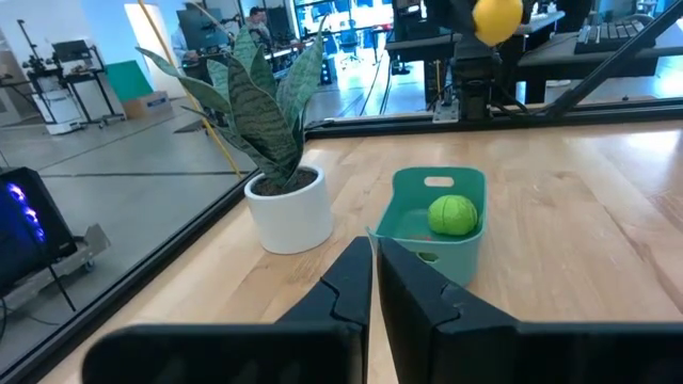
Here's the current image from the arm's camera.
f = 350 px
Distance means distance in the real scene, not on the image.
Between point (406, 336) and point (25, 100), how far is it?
Around 6.71 metres
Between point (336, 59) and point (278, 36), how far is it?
Around 0.76 metres
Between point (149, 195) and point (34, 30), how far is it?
Around 3.72 metres
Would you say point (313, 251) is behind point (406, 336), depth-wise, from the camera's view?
Yes
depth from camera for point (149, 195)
Around 2.82 metres
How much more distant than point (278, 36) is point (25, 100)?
Around 0.66 metres
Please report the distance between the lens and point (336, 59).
Around 4.24 metres
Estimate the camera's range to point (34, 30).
Around 4.52 metres
